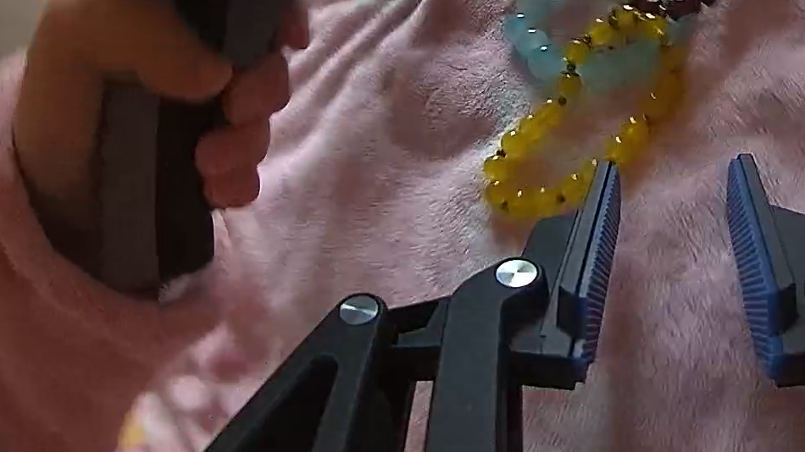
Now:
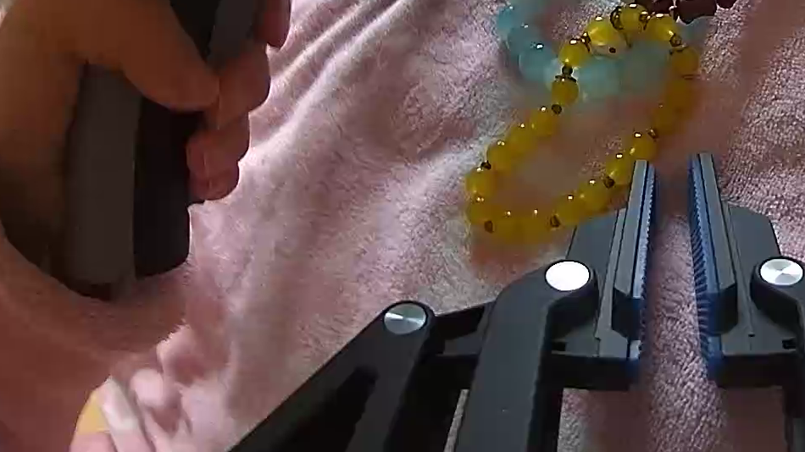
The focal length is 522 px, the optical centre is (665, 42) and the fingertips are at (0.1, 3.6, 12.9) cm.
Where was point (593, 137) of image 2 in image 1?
[595, 124]
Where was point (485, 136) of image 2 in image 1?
[501, 132]
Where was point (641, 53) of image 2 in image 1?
[635, 50]
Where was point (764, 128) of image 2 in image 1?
[746, 109]
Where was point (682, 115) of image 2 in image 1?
[674, 102]
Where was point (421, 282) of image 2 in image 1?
[451, 262]
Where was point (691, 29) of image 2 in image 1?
[680, 26]
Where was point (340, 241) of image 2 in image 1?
[374, 234]
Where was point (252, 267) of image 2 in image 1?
[290, 265]
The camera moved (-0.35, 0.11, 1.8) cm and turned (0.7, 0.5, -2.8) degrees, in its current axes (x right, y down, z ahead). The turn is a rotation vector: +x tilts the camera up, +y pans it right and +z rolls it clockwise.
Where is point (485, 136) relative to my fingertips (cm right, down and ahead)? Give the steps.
In image 1: (501, 132)
Lens distortion: small
Without the rotation = (501, 132) rotated by (-0.7, -0.5, 2.8) degrees = (491, 131)
Disparity in x = 491 - 485 = 6 px, too small to triangulate
Estimated depth ≈ 14.3 cm
Right of the camera ≈ -5.2 cm
Down from the camera ≈ 2.7 cm
Offset = (right, down, depth) - fingertips = (-5.2, 2.7, 14.3) - (0.1, 3.6, 12.9) = (-5.3, -0.9, 1.4) cm
Between the fingers? no
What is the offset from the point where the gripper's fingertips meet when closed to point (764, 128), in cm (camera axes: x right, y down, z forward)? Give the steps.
In image 1: (746, 109)
Lens distortion: small
Without the rotation = (746, 109) rotated by (-0.7, -0.5, 2.8) degrees = (738, 119)
Disparity in x = 738 - 764 = -26 px
Pixels from centre = 738 - 665 = 73 px
Depth = (focal length × move right - pixels from centre × move ahead) / disparity = (522 × (-0.35) - 73 × 1.8) / (-26) = (-182.7 - 131.4) / (-26) = -314.1 / (-26) = 12.1 cm
Right of the camera = (x - centre x) × depth / focal length = (764 - 665) × 12.1 / 522 = 2.3 cm
Down from the camera = (y - centre y) × depth / focal length = (128 - 42) × 12.1 / 522 = 2.0 cm
Offset = (right, down, depth) - fingertips = (2.3, 2.0, 12.1) - (0.1, 3.6, 12.9) = (2.2, -1.6, -0.8) cm
Between the fingers? maybe
